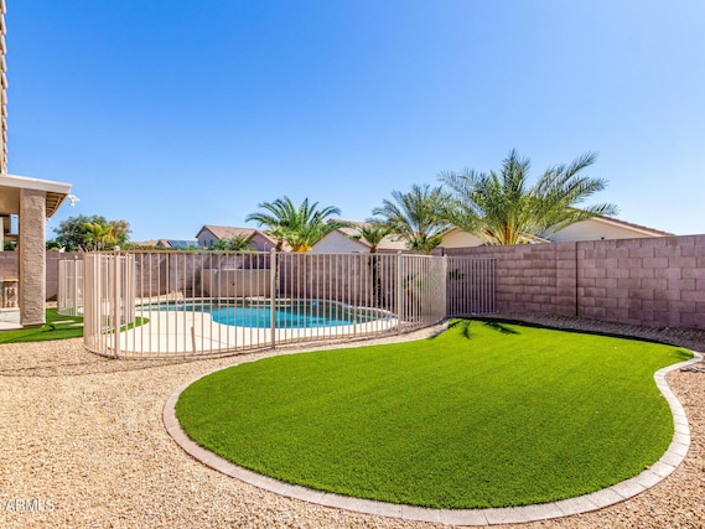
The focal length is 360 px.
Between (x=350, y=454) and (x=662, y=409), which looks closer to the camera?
(x=350, y=454)

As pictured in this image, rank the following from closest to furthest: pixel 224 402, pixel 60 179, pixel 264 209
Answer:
pixel 224 402, pixel 60 179, pixel 264 209

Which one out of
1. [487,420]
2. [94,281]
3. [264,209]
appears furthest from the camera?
[264,209]

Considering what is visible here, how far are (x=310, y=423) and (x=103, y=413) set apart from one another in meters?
2.76

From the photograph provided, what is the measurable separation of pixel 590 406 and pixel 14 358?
33.1ft

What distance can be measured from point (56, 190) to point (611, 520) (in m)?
14.1

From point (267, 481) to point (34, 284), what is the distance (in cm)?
1090

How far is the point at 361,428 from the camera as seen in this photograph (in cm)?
412

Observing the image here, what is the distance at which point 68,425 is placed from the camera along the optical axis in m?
4.39

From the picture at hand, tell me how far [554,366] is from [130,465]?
6.60 meters

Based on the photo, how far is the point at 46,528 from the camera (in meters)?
2.64

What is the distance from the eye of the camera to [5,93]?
8464 mm

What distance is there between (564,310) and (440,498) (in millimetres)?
11419

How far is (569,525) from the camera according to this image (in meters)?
2.57

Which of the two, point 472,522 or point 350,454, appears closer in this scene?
point 472,522

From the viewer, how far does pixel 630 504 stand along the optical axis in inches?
110

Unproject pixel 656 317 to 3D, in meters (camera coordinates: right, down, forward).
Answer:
(8.76, 1.53, 10.16)

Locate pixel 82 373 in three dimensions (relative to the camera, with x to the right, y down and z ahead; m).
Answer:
(-4.70, 1.90, 6.47)

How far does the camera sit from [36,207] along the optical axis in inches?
415

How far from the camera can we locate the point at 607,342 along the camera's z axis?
850cm

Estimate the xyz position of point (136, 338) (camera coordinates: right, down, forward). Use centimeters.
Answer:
(-569, 196, 978)

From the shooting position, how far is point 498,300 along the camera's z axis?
13901mm

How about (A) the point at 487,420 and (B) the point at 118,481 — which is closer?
(B) the point at 118,481
